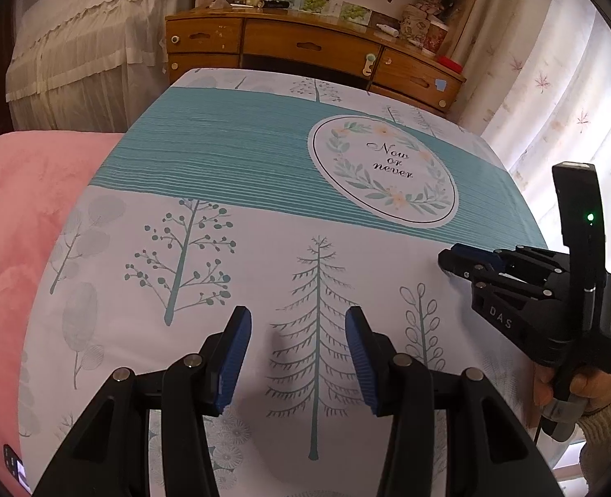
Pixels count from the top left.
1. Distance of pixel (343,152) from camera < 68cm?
yes
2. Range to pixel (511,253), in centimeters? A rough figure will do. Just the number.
17
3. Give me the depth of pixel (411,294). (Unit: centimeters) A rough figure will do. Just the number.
19
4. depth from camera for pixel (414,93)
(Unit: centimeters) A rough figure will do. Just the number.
78
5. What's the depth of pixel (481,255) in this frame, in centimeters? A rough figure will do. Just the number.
18
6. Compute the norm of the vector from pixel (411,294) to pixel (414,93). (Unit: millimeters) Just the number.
927
